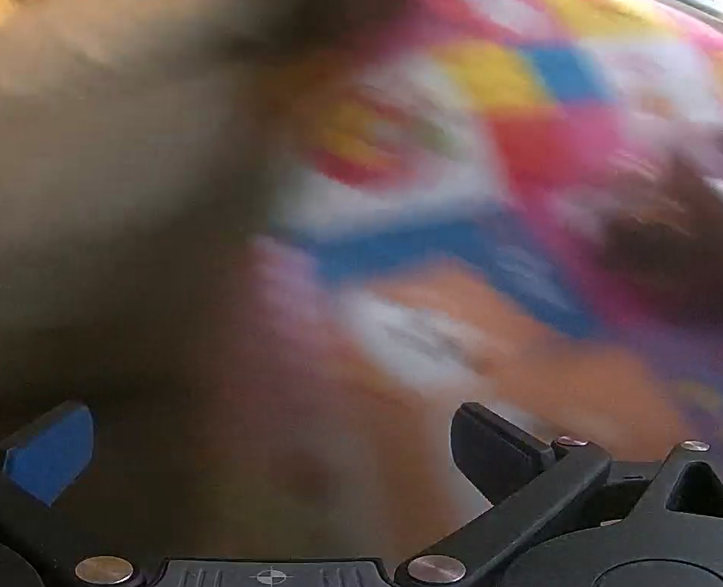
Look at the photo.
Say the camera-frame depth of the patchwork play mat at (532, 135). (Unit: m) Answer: 0.549 m
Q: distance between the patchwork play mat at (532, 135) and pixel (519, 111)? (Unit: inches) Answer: 1.3 in
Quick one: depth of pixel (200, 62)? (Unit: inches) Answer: 46.9 in
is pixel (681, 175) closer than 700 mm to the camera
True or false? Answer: true
